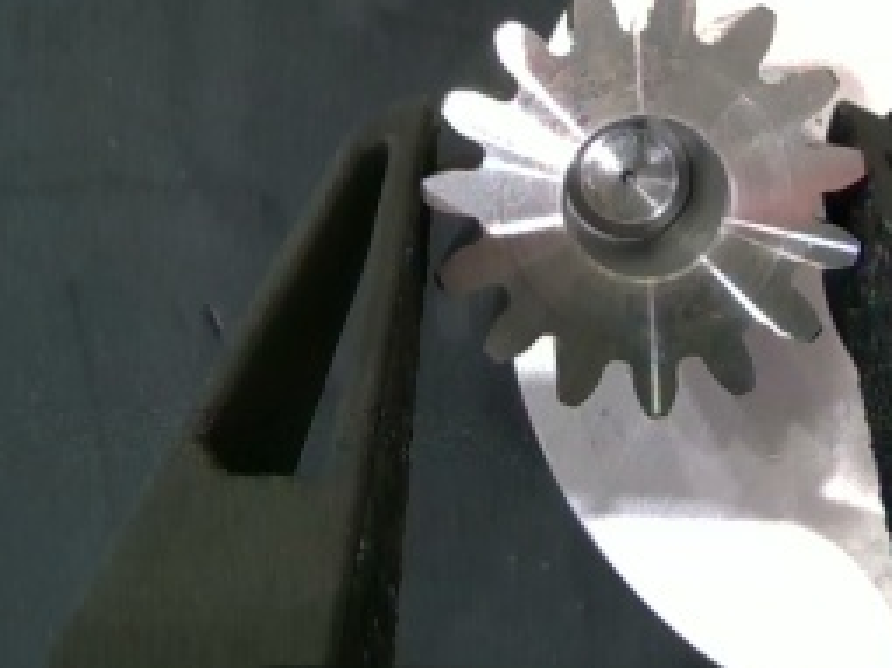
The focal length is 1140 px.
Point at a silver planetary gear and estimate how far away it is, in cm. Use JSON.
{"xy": [652, 176], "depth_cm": 11.4}
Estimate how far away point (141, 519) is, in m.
0.073
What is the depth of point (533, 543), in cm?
16.6
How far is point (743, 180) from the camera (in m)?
0.108
